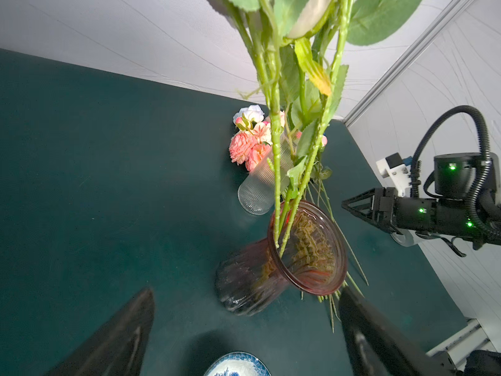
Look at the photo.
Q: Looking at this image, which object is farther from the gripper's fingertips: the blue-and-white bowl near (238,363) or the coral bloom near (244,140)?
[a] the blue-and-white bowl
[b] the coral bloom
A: b
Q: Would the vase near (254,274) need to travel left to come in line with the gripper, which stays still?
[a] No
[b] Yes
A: b
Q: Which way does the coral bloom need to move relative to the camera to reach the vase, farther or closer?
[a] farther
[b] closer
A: b
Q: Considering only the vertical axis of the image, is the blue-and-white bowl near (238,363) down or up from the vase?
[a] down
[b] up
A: a
